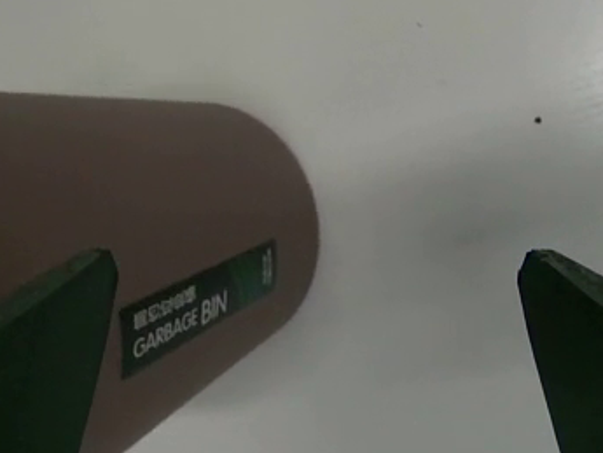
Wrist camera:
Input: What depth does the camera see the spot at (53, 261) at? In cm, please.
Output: Approx. 22.1cm.
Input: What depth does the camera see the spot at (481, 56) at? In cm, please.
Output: Approx. 34.4cm.
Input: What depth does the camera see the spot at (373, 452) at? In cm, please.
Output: Approx. 41.7cm.
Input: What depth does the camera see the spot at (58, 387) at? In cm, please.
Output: Approx. 12.2cm.
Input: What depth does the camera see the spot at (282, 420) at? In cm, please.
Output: Approx. 44.5cm.
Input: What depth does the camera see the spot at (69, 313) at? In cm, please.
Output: Approx. 12.5cm.
